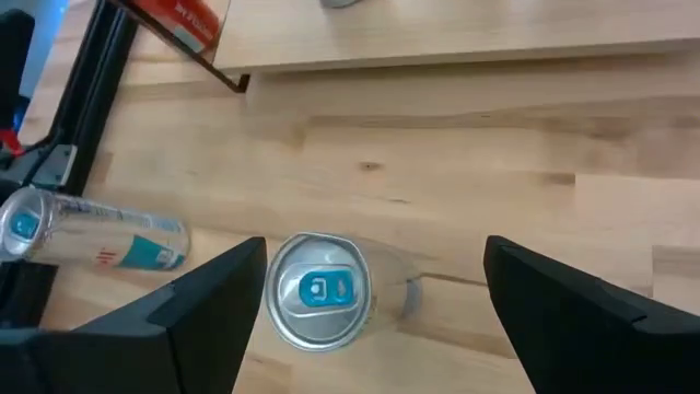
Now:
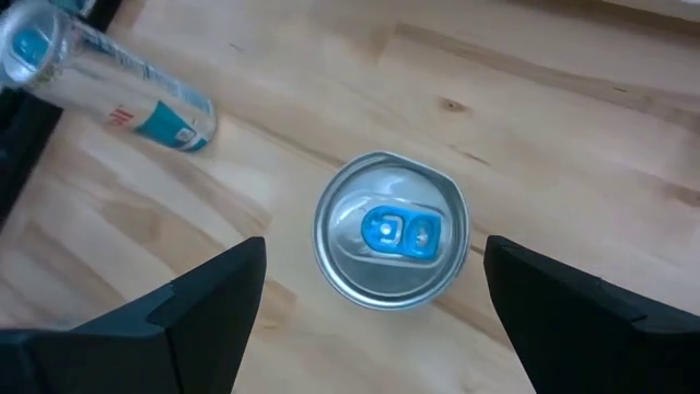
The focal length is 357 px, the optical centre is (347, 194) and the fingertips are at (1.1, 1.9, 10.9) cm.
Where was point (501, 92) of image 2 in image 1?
[402, 144]
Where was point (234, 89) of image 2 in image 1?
[197, 205]
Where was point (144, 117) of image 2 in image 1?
[125, 252]
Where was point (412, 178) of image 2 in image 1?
[327, 246]
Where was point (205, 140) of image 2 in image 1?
[182, 255]
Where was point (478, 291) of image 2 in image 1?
[441, 310]
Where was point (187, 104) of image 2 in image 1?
[160, 230]
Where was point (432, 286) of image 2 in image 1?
[357, 323]
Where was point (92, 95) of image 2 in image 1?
[79, 247]
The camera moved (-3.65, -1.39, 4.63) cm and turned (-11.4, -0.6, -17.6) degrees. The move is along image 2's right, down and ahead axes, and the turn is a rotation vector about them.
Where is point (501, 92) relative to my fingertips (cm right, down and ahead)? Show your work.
In image 1: (402, 144)
Lens distortion: small
Corrected for the turn = (402, 144) rotated by (11.4, 0.6, 17.6) degrees = (433, 90)
Disparity in x = 433 - 501 = -68 px
Pixels from centre = 433 - 347 = 86 px
Depth = (focal length × move right - pixels from centre × move ahead) / disparity = (357 × (-3.65) - 86 × 4.63) / (-68) = (-1303.05 - 398.18) / (-68) = -1701.23 / (-68) = 25.0 cm
Right of the camera = (x - centre x) × depth / focal length = (501 - 347) × 25.0 / 357 = 10.8 cm
Down from the camera = (y - centre y) × depth / focal length = (92 - 194) × 25.0 / 357 = -7.1 cm
From the fingertips = (right, down, depth) - fingertips = (10.8, -7.1, 25.0) - (1.1, 1.9, 10.9) = (9.7, -9.0, 14.1) cm
If I closed now, would that point be between the fingertips? no
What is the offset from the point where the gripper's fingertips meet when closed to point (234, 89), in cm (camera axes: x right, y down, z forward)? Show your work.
In image 1: (197, 205)
Lens distortion: small
Corrected for the turn = (197, 205) rotated by (11.4, 0.6, 17.6) degrees = (212, 88)
Disparity in x = 212 - 234 = -22 px
Pixels from centre = 212 - 347 = -135 px
Depth = (focal length × move right - pixels from centre × move ahead) / disparity = (357 × (-3.65) - (-135) × 4.63) / (-22) = (-1303.05 - (-625.05)) / (-22) = -678 / (-22) = 30.8 cm
Right of the camera = (x - centre x) × depth / focal length = (234 - 347) × 30.8 / 357 = -9.7 cm
Down from the camera = (y - centre y) × depth / focal length = (89 - 194) × 30.8 / 357 = -9.1 cm
From the fingertips = (right, down, depth) - fingertips = (-9.7, -9.1, 30.8) - (1.1, 1.9, 10.9) = (-10.8, -11.0, 19.9) cm
If I closed now, would that point be between the fingertips? no
